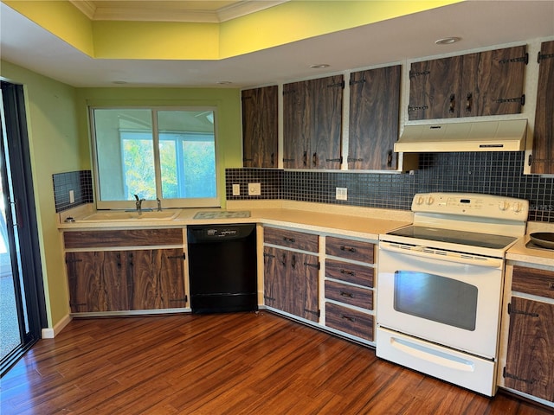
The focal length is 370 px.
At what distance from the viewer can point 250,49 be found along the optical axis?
7.79 feet

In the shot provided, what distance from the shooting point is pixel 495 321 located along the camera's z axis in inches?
82.6

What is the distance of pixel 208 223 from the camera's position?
3.17m

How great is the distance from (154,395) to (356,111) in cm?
239

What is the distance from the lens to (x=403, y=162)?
271 cm

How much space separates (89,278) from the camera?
3.17 metres

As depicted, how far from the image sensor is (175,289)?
325 centimetres

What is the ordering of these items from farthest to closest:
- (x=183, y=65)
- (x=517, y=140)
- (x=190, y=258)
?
(x=190, y=258)
(x=183, y=65)
(x=517, y=140)

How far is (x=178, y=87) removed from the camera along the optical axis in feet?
11.7

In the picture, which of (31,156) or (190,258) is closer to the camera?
(31,156)

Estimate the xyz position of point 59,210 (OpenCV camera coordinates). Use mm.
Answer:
(-1804, 25, 3096)

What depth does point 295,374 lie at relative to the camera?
7.96ft

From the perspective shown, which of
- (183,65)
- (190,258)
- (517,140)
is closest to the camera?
(517,140)

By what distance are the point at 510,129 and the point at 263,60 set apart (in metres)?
1.61

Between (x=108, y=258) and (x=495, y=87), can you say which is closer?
(x=495, y=87)

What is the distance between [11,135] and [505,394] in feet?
11.9

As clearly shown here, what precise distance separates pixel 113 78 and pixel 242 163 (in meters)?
1.34

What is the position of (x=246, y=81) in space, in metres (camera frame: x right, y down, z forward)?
(-0.27, -1.12, 3.31)

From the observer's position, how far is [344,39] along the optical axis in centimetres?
213

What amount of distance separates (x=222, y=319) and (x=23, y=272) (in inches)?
61.7

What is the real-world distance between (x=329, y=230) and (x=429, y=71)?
1279mm

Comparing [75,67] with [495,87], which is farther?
[75,67]

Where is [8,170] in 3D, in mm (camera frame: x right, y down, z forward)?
(-1931, -264, 2684)
